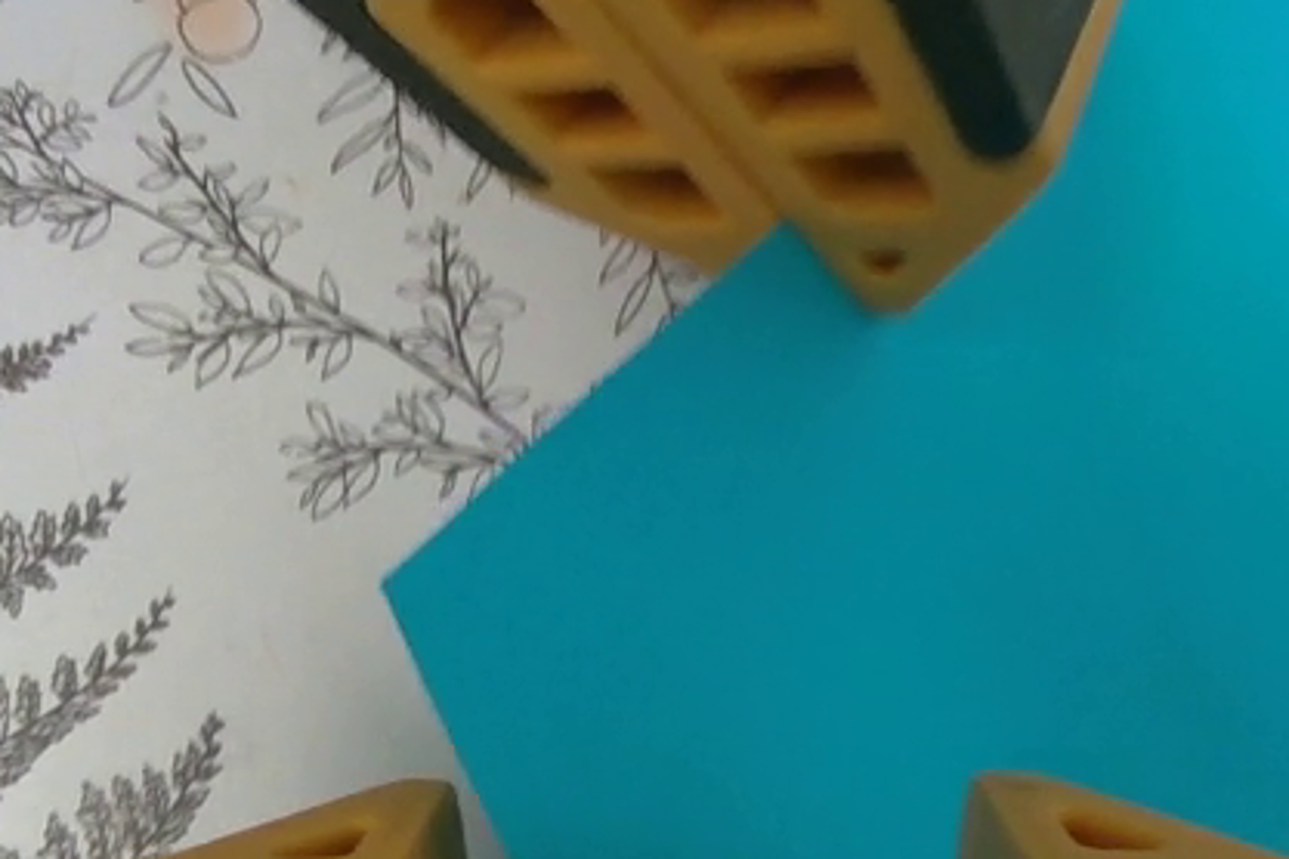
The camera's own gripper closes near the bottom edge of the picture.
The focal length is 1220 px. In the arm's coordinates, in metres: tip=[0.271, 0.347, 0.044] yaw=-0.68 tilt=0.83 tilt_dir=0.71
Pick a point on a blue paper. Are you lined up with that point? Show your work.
Blue paper: pixel (1185, 520)
Where the gripper would land if it went straight down: (671, 842)
Error right in the picture ~ 0.058 m
Error up in the picture ~ 0.034 m
Picture right, in the arm's axes = (cos(yaw), sin(yaw)) = (cos(-0.68), sin(-0.68)) = (0.778, -0.629)
Picture up, in the arm's axes = (-sin(yaw), cos(yaw)) = (0.629, 0.778)
Move = error right * picture right + error up * picture up = 0.058 * (0.778, -0.629) + 0.034 * (0.629, 0.778) = (0.067, -0.010) m
Target = tip + move = (0.271, 0.347) + (0.067, -0.010) = (0.338, 0.337) m
Distance to move = sqrt(0.067**2 + (-0.010)**2) = 0.068 m
Lined up (within 0.02 m)? 0.068 >= 0.02, so no
